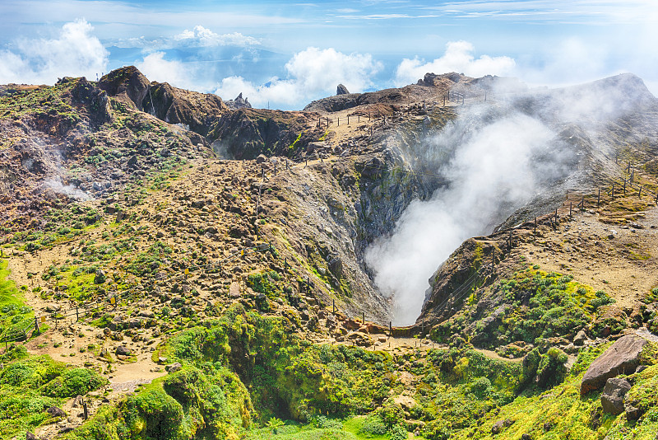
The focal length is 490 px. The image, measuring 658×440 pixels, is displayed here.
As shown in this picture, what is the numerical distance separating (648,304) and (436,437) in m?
23.4

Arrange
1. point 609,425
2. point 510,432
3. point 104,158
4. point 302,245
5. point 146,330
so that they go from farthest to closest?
1. point 104,158
2. point 302,245
3. point 146,330
4. point 510,432
5. point 609,425

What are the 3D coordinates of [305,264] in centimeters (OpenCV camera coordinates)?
(-295, 564, 6128)

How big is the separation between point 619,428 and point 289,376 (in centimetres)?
2663

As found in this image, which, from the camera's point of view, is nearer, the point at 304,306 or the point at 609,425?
the point at 609,425

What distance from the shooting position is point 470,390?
148 feet

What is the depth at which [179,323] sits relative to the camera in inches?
1655

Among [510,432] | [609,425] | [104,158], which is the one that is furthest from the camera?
[104,158]

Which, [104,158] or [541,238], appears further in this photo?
[104,158]

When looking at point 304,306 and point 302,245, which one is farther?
point 302,245

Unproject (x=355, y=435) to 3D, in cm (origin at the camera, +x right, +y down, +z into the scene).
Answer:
(225, 1813, 4106)

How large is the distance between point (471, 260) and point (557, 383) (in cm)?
2337

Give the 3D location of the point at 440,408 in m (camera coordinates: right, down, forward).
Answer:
(10.07, 16.98, 44.00)

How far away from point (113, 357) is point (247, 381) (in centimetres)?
1160

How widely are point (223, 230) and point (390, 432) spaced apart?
29.3m

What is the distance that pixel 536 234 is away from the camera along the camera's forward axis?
207 feet

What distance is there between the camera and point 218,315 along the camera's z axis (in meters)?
44.2

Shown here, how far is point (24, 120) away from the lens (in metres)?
77.1

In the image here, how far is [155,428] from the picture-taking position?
1191 inches

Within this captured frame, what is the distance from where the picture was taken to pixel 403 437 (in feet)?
133

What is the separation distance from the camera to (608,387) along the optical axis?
28.7 metres

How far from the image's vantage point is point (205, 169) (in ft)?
251

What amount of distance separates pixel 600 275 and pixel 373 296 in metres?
30.5
